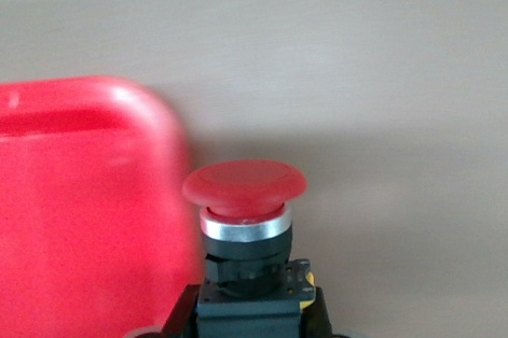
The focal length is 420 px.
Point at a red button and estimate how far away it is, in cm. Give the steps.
Location: (237, 189)
Opposite edges: (184, 192), (305, 185)
Span in pixels = sqrt((305 - 184)^2 + (192 - 185)^2) = 121 px
Real span ≈ 4.0 cm
Depth = focal length * real span / span in pixels = 420 * 4.0 / 121 = 13.9 cm
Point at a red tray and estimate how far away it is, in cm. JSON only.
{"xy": [65, 239], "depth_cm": 21.9}
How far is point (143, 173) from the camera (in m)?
0.22
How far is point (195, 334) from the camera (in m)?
0.14
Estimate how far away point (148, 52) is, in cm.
21.2
